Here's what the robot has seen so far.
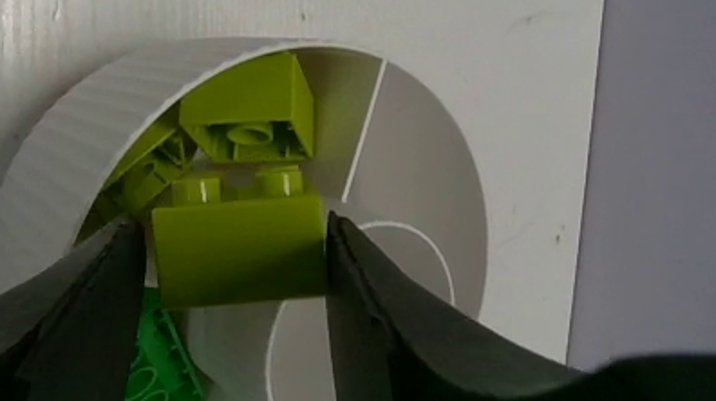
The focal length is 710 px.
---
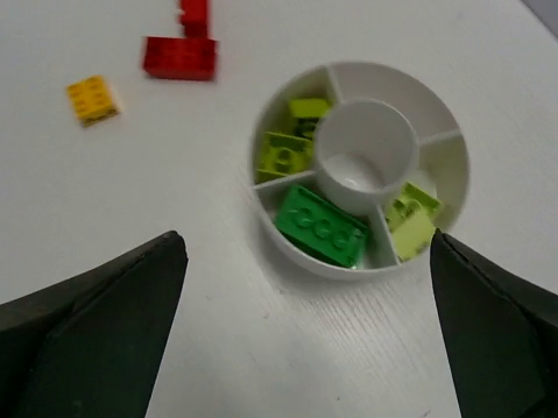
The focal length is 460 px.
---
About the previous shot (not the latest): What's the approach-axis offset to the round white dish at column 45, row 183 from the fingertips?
about 0.027m
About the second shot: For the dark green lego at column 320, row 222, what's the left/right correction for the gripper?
0.002m right
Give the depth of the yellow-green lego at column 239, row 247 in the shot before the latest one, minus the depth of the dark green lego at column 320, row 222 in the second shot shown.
-0.178m
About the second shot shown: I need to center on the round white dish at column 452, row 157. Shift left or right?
right
